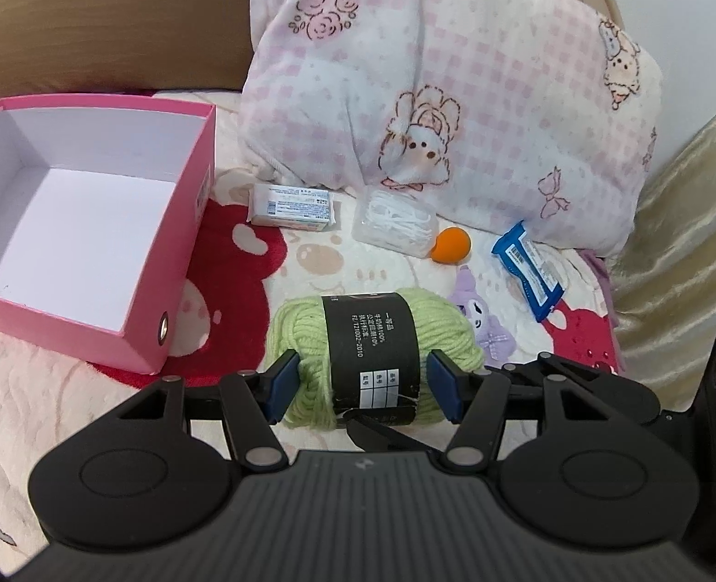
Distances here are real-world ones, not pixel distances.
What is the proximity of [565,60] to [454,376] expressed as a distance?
17.37 inches

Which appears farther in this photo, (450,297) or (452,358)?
(450,297)

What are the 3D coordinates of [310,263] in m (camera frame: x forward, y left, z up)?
(0.338, 0.047, 0.027)

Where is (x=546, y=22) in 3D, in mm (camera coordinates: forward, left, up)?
(276, -234, 330)

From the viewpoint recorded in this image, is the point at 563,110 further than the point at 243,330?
Yes

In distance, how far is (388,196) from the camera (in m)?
0.371

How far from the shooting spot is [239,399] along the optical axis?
0.084 meters

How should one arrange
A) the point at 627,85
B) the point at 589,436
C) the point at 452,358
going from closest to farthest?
1. the point at 589,436
2. the point at 452,358
3. the point at 627,85

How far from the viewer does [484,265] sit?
415 mm

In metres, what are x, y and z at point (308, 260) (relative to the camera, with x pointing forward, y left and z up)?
(0.339, 0.049, 0.030)

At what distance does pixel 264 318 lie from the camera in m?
0.296

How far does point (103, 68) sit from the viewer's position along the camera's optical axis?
28.2cm

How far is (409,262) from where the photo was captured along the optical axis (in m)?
0.379

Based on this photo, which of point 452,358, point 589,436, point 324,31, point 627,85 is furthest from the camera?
point 627,85

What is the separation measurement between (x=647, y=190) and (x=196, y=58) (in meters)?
1.017

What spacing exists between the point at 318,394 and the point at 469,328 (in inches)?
3.20

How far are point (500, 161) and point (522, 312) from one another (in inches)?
7.65

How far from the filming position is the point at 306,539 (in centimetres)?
4.2

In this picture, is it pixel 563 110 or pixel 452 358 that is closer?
pixel 452 358

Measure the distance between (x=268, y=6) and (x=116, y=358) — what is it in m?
0.371

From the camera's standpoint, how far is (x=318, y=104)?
1.011ft

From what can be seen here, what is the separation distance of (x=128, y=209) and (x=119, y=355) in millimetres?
179

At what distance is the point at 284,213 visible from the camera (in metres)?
0.329
